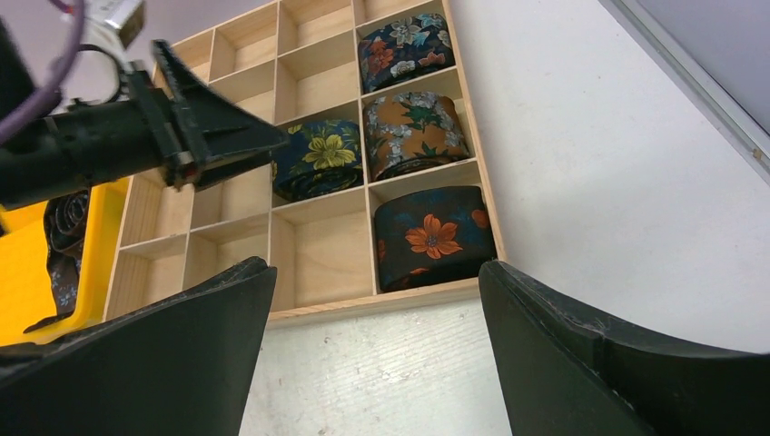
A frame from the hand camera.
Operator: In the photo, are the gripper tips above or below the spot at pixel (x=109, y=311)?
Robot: above
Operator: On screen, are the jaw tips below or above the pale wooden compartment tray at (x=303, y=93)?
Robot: below
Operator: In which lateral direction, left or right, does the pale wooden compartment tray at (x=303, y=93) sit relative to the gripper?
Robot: left
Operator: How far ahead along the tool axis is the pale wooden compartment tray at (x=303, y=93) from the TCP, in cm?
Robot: 37.9
